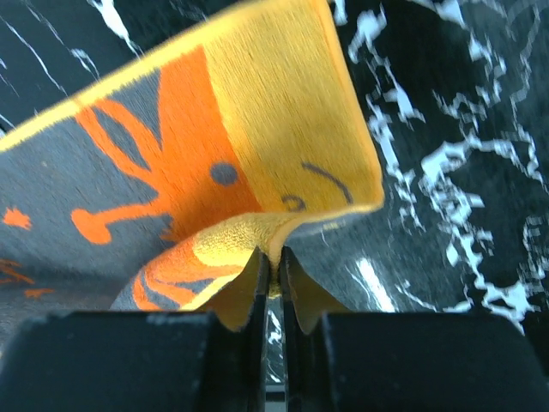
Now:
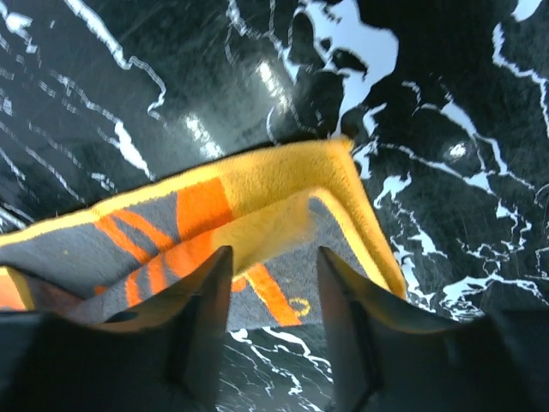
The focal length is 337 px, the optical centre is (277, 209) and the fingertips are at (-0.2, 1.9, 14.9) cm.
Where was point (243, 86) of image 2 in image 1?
out of view
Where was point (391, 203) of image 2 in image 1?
[367, 54]
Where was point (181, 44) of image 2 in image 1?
out of view
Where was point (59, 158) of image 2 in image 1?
[39, 31]
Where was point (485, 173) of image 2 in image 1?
[458, 3]
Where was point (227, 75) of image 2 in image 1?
out of view
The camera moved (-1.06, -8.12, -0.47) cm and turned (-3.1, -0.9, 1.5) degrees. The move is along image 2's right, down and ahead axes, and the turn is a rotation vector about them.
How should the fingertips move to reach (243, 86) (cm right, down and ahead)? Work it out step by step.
Match in image 1: out of view, so can't triangulate
Estimated depth ≈ 14.0 cm
Right of the camera = (x - centre x) * depth / focal length = (243 - 277) * 14.0 / 337 = -1.4 cm
Down from the camera = (y - centre y) * depth / focal length = (86 - 209) * 14.0 / 337 = -5.1 cm
From the fingertips = (right, down, depth) - fingertips = (-1.4, -5.1, 14.0) - (-0.2, 1.9, 14.9) = (-1.2, -7.0, -0.9) cm
Is that point where the fingertips would close? no
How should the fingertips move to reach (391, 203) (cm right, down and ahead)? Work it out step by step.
Match in image 1: (367, 54)
Lens distortion: small
Corrected for the turn = (367, 54) rotated by (3.1, 0.9, -1.5) degrees = (371, 28)
Parallax in y = 28 - 203 = -175 px
Pixels from centre = 28 - 209 = -181 px
Depth = (focal length * move down - pixels from centre * move ahead) / parallax = (337 * (-8.12) - (-181) * (-0.47)) / (-175) = (-2736.44 - 85.07) / (-175) = -2821.51 / (-175) = 16.1 cm
Right of the camera = (x - centre x) * depth / focal length = (391 - 277) * 16.1 / 337 = 5.4 cm
Down from the camera = (y - centre y) * depth / focal length = (203 - 209) * 16.1 / 337 = -0.3 cm
From the fingertips = (right, down, depth) - fingertips = (5.4, -0.3, 16.1) - (-0.2, 1.9, 14.9) = (5.6, -2.2, 1.2) cm
Is that point where the fingertips would close? no
